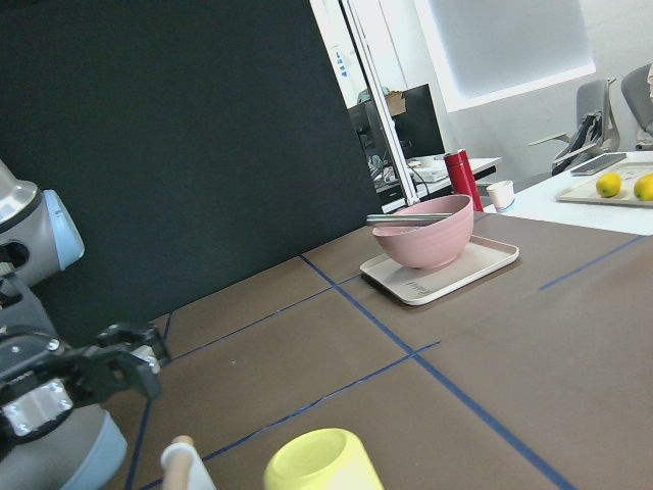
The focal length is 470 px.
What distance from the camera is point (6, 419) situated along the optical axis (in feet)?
1.012

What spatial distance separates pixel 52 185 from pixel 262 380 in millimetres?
837

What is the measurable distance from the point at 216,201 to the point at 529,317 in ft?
3.047

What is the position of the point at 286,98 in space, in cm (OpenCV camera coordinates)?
(-11.8, -41.1, 133.7)

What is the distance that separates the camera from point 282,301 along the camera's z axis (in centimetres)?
104.8

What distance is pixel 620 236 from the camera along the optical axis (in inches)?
28.98

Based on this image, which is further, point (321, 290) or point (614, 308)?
point (321, 290)

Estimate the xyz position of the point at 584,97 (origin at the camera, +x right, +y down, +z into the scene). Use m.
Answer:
(1.399, -0.797, 2.571)

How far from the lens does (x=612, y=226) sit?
40.31 inches

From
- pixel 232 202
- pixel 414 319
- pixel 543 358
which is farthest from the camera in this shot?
pixel 232 202

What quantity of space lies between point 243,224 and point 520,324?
89.8 cm

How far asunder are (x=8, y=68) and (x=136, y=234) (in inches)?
19.28

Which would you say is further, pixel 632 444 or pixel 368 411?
pixel 368 411

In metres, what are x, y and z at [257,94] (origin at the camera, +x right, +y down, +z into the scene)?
(-0.195, -0.414, 1.310)

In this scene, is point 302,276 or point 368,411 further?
point 302,276

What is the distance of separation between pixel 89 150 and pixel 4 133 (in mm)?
191

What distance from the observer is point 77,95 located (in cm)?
117.9

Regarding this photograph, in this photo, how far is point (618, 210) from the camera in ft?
3.569

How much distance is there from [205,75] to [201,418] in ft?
3.021

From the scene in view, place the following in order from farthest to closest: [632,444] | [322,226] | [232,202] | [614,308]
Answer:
[322,226] → [232,202] → [614,308] → [632,444]

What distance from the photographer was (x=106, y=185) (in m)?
1.228

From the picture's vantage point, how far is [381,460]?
46.8 centimetres

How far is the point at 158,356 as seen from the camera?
358 mm
